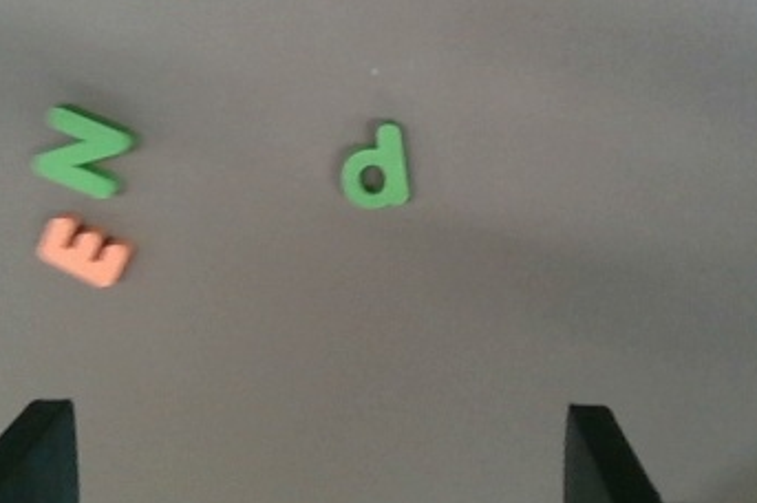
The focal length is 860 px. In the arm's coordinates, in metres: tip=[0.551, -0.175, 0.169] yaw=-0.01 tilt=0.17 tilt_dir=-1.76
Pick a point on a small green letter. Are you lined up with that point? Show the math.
Small green letter: at (374, 170)
Spot straight below the gripper: (359, 177)
Offset right in the image ≈ 0.006 m
Offset up in the image ≈ 0.001 m
Image right, in the arm's axes = (cos(yaw), sin(yaw)) = (cos(-0.01), sin(-0.01)) = (1.000, -0.010)
Image up, in the arm's axes = (-sin(yaw), cos(yaw)) = (0.010, 1.000)
Move = offset right × image right + offset up × image up = 0.006 × (1.000, -0.010) + 0.001 × (0.010, 1.000) = (0.006, 0.001) m
Target = tip + move = (0.551, -0.175) + (0.006, 0.001) = (0.557, -0.174) m
Distance to move = √(0.006² + 0.001²) = 0.006 m
Lined up (within 0.02 m)? 0.006 < 0.02, so yes
